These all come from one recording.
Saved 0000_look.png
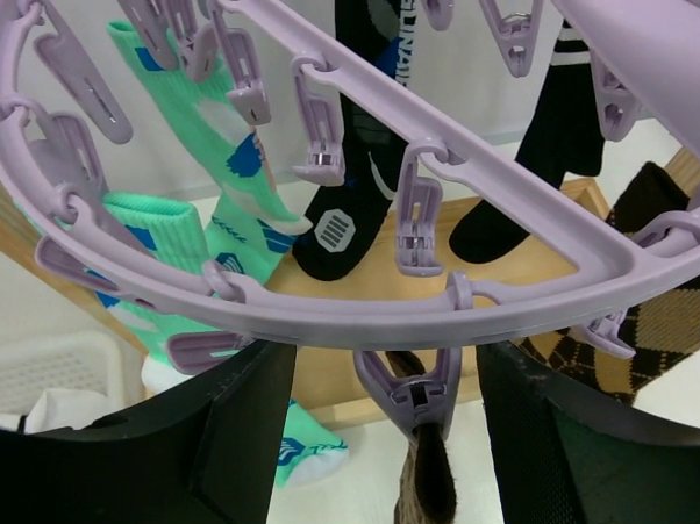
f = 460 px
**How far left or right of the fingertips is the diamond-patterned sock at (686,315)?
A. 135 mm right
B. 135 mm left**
A

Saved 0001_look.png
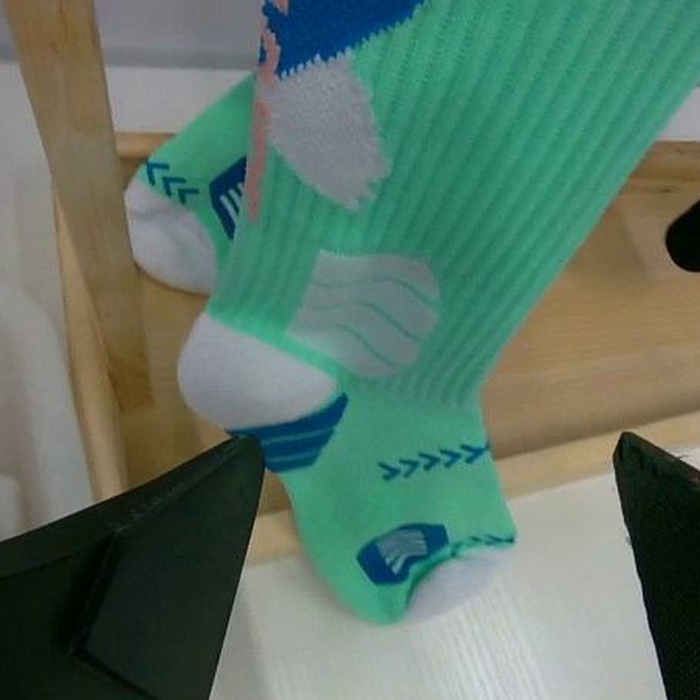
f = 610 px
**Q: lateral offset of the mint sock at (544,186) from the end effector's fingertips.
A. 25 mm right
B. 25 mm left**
A

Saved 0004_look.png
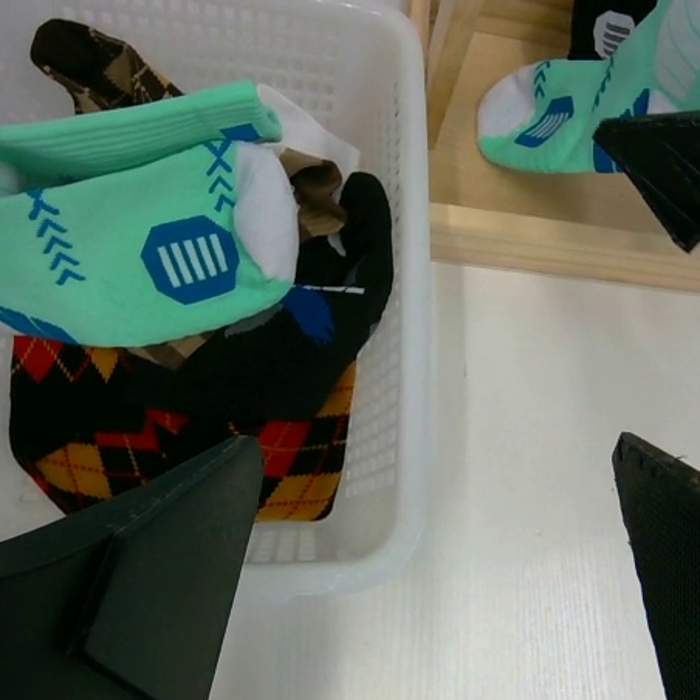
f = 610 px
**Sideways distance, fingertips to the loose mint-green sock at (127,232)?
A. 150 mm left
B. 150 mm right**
A

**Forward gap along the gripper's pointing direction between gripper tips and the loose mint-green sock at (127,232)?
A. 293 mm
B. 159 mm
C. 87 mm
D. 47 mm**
B

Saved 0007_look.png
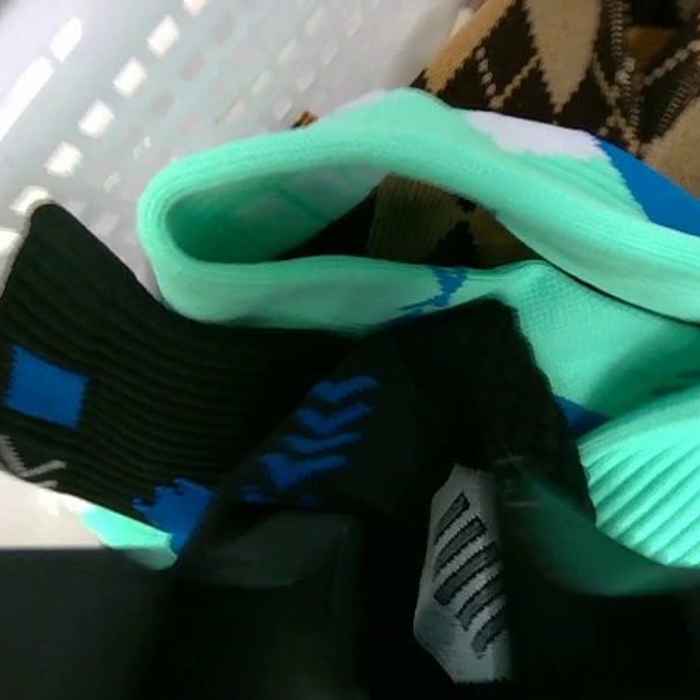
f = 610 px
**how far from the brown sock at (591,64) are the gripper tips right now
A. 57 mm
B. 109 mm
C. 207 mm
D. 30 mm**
B

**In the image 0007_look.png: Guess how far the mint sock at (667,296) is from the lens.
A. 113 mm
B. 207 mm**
A

